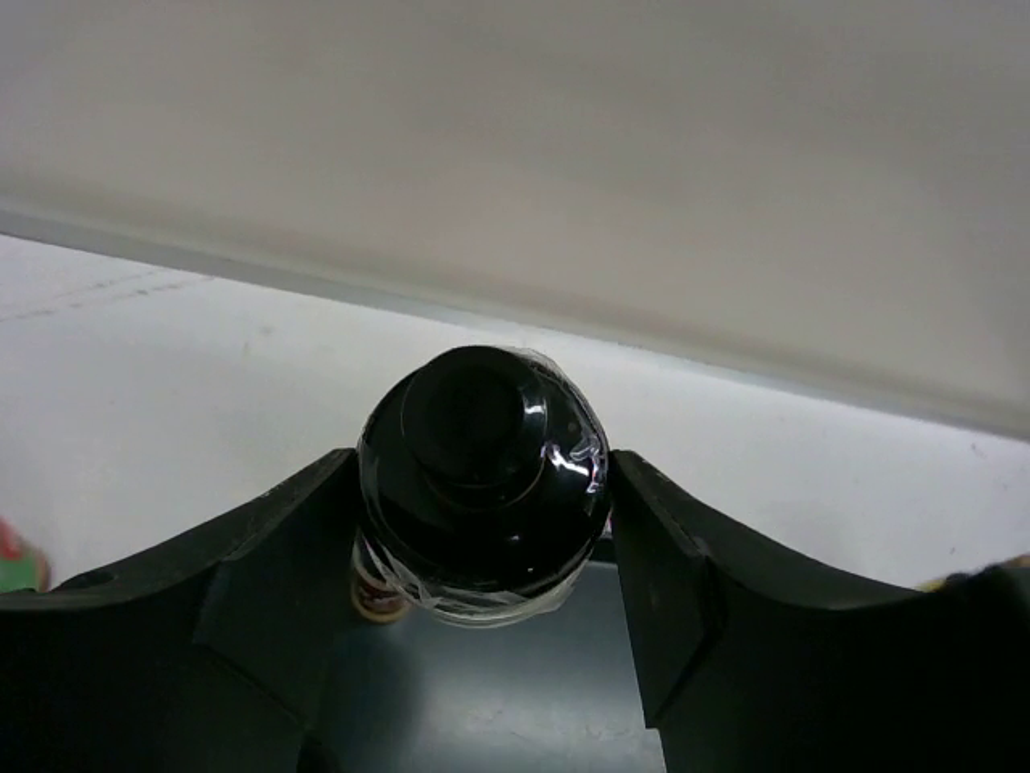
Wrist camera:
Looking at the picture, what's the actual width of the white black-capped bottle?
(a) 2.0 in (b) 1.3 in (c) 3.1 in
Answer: a
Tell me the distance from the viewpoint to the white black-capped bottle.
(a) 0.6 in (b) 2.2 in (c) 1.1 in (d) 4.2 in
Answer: d
